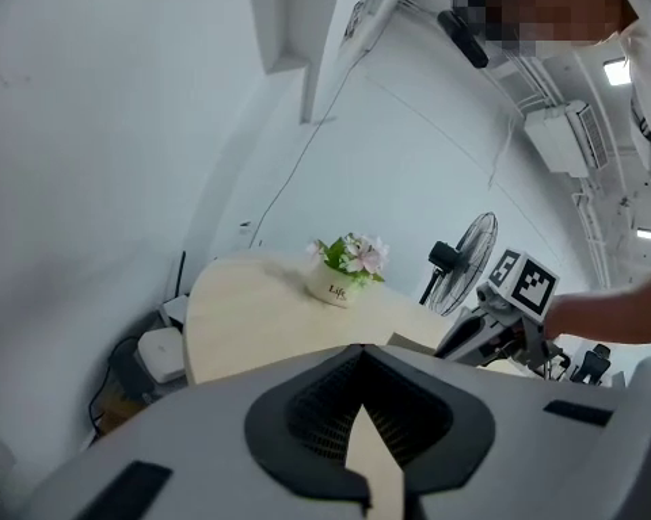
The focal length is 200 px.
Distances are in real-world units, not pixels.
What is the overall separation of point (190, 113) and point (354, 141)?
1.281 meters

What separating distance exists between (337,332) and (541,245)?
3.427m

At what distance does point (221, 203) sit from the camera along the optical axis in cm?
74.4

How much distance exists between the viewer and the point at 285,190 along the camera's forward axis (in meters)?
1.462

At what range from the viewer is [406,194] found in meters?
1.579

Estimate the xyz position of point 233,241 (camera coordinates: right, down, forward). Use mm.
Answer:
(-519, -98, 1131)

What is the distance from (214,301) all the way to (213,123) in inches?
22.83

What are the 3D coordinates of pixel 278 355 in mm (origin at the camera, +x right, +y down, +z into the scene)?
(-59, 116, 242)

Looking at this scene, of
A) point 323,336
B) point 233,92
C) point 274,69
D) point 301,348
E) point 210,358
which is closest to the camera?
point 210,358

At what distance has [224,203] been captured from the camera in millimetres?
746

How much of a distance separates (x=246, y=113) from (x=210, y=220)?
1.420ft

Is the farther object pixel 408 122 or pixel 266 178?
pixel 408 122

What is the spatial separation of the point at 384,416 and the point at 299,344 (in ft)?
0.705

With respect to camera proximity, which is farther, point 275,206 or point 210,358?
point 275,206

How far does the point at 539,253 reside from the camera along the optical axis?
6.501 feet

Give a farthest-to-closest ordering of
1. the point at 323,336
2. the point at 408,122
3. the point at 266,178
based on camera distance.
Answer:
1. the point at 408,122
2. the point at 266,178
3. the point at 323,336

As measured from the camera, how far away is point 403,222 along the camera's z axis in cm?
164.8

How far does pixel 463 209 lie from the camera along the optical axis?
167.7 cm

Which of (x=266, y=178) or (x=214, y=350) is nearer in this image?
(x=214, y=350)

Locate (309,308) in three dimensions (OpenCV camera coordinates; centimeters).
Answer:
(-3.2, 9.6, 40.7)

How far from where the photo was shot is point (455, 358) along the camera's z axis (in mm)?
224

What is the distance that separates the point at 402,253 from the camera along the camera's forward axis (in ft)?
5.654

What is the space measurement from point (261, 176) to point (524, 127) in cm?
273.1
